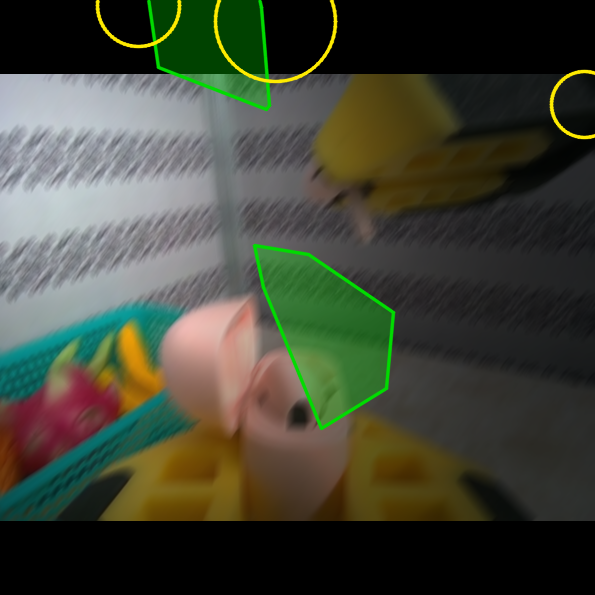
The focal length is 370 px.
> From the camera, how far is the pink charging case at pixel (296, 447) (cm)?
6.2 cm
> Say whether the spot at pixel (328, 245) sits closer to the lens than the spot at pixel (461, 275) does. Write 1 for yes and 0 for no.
0
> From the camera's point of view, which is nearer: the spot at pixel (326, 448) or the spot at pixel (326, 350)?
the spot at pixel (326, 448)
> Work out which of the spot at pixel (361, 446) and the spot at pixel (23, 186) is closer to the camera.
the spot at pixel (361, 446)
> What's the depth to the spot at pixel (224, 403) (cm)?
6.8 cm
